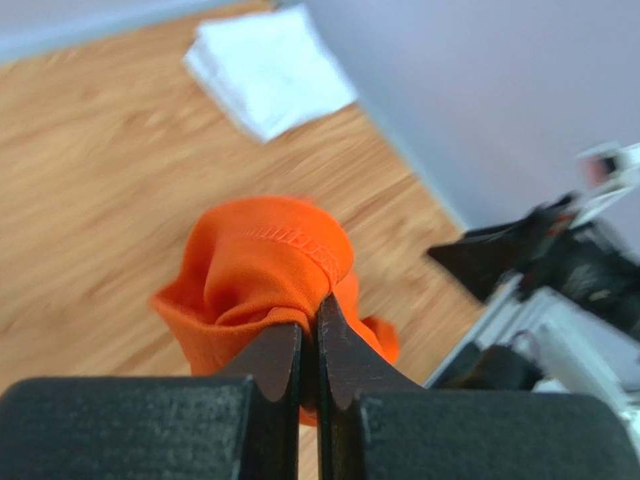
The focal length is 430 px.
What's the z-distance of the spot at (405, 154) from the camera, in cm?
The spot at (405, 154) sits about 80.1 centimetres away.
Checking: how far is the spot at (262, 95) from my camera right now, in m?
Depth: 0.676 metres.
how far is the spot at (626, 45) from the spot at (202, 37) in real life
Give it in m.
Best guess: 0.577 metres.
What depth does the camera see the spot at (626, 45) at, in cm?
It's roughly 53.4 centimetres from the lens.
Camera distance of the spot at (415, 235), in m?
The camera is 0.728 metres from the spot at (415, 235).
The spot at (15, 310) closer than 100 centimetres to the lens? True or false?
True
